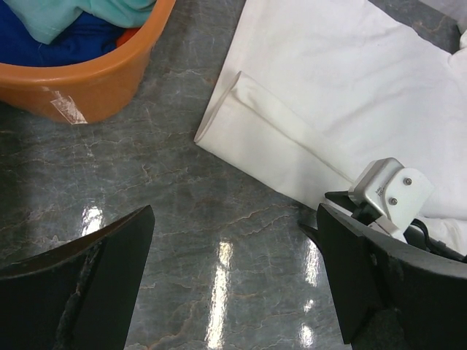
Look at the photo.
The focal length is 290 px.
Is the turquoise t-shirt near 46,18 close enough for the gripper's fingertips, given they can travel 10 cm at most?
nope
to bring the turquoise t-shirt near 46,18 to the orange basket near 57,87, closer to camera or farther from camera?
closer
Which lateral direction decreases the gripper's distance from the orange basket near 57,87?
left
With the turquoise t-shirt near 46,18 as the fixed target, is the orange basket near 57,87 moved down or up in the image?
up
